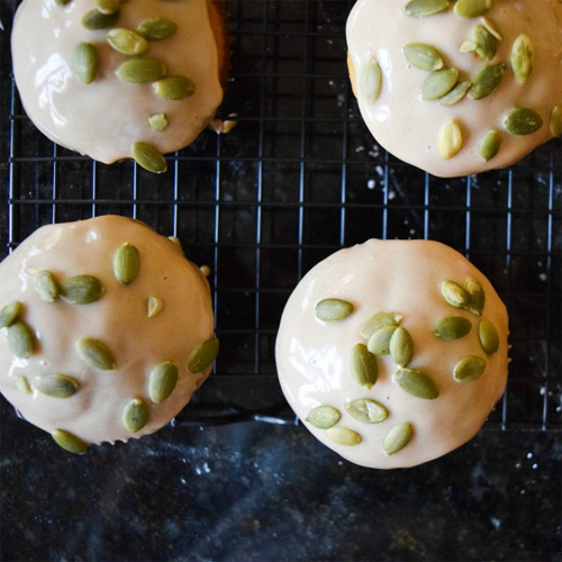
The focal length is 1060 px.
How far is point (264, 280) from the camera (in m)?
0.35
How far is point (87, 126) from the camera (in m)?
0.31
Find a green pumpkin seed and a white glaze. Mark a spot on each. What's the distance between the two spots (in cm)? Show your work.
Green pumpkin seed: pixel (522, 59), depth ≈ 30.1 cm
White glaze: pixel (433, 356), depth ≈ 30.1 cm
Gap across the image ≈ 8.8 cm
Depth gap = 30.1 − 30.1 = 0.0 cm
Distance = √(gap across the image² + depth gap²) = √(8.8² + 0.0²) = 8.8 cm
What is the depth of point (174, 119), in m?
0.31
